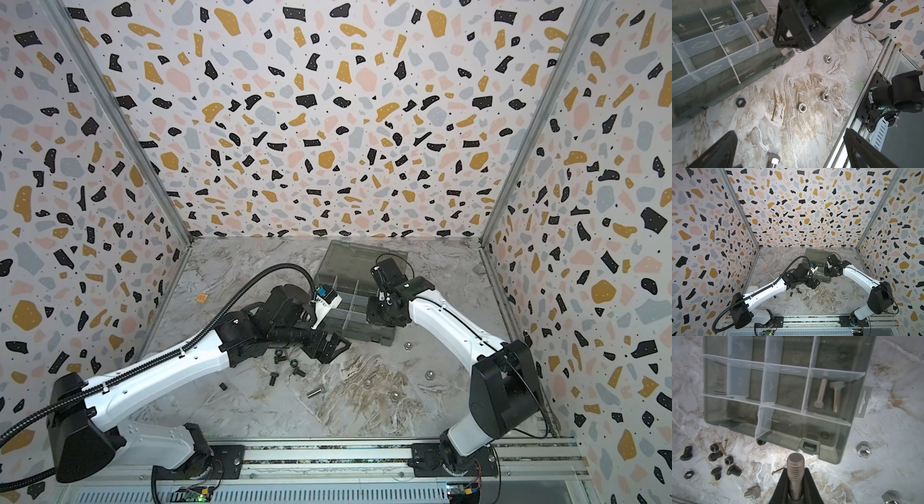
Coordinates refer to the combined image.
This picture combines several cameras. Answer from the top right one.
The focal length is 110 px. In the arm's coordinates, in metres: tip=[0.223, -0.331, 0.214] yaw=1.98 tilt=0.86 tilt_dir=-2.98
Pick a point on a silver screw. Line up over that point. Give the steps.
Silver screw: pixel (773, 161)
Going straight down, the gripper lands at: (767, 126)
Offset right in the picture ~ 0.015 m
Offset up in the picture ~ -0.063 m
Picture right, in the arm's axes = (cos(yaw), sin(yaw)) = (cos(1.98), sin(1.98)) = (-0.398, 0.917)
Picture up, in the arm's axes = (-sin(yaw), cos(yaw)) = (-0.917, -0.398)
Move = offset right * picture right + offset up * picture up = 0.015 * (-0.398, 0.917) + (-0.063) * (-0.917, -0.398) = (0.052, 0.039) m
Goal = tip + move = (0.223, -0.331) + (0.052, 0.039) = (0.275, -0.292) m
Distance to move = sqrt(0.052**2 + 0.039**2) = 0.065 m
Lined up already (within 0.02 m)? 0.065 >= 0.02, so no
